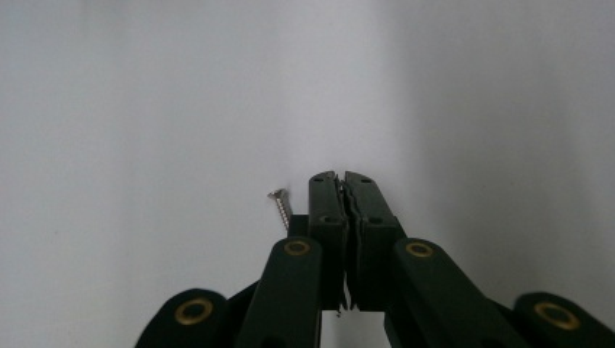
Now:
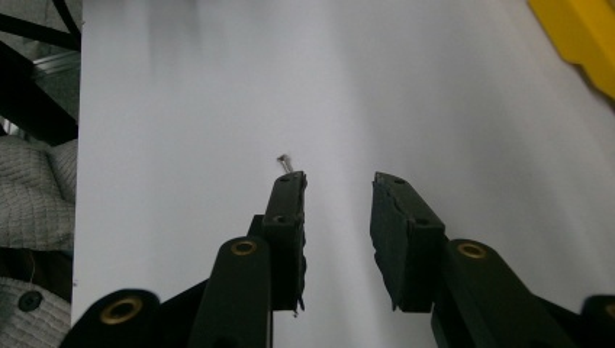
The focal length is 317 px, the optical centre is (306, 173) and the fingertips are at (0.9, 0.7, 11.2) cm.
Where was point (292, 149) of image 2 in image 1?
[289, 181]
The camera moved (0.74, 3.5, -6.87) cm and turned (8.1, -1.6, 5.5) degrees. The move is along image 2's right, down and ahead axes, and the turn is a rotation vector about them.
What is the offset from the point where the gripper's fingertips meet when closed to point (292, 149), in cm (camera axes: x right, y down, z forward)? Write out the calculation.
Match in image 1: (289, 181)
Lens distortion: small
Corrected for the turn = (289, 181) rotated by (-8.1, 1.6, -5.5) degrees = (301, 227)
Shift in y = 227 - 149 = 78 px
Pixels from centre = 227 - 173 = 54 px
Depth = (focal length · move down - pixels from centre · move ahead) / shift = (317 · 3.5 - 54 · (-6.87)) / 78 = (1109.5 - (-370.98)) / 78 = 1480.48 / 78 = 19.0 cm
Right of the camera = (x - centre x) · depth / focal length = (292 - 306) · 19.0 / 317 = -0.8 cm
Down from the camera = (y - centre y) · depth / focal length = (149 - 173) · 19.0 / 317 = -1.4 cm
Offset = (right, down, depth) - fingertips = (-0.8, -1.4, 19.0) - (0.9, 0.7, 11.2) = (-1.7, -2.1, 7.8) cm
Between the fingers? no
